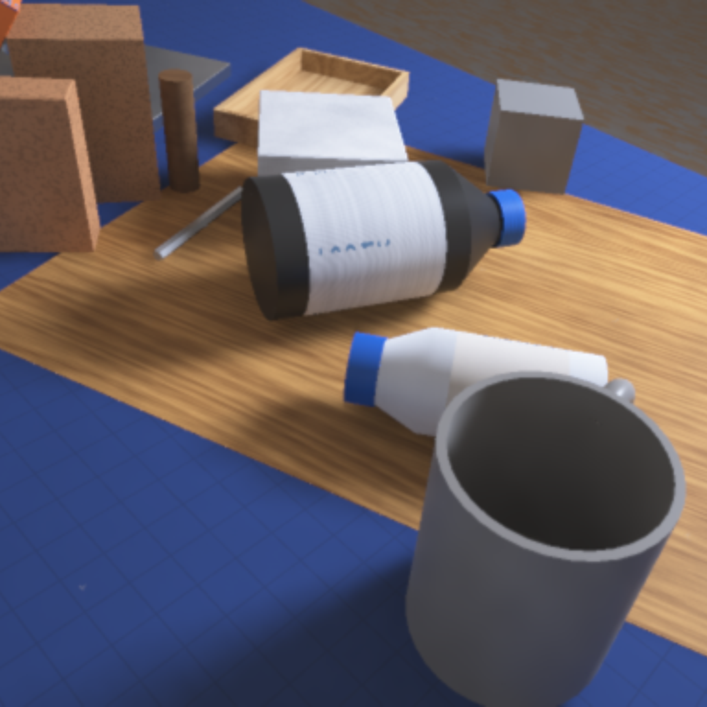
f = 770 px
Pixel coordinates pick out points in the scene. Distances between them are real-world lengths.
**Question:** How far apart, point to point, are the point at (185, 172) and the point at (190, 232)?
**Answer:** 0.053 m

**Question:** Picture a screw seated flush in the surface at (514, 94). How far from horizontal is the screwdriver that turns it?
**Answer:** 90 deg

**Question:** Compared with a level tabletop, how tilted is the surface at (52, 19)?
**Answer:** 0 deg

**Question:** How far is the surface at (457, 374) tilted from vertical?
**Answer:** 53 deg

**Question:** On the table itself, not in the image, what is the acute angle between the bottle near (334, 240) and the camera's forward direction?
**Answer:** 67 deg

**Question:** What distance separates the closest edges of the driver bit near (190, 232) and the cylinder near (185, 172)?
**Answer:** 0.023 m

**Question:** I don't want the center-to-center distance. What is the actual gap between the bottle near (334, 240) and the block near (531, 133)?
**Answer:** 0.086 m

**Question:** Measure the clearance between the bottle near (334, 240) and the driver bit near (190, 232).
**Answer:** 0.044 m

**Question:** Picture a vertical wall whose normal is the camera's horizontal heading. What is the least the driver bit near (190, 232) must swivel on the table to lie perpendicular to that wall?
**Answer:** 23 deg

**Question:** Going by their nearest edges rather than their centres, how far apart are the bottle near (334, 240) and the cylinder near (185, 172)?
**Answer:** 0.088 m

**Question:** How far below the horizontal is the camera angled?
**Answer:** 40 deg

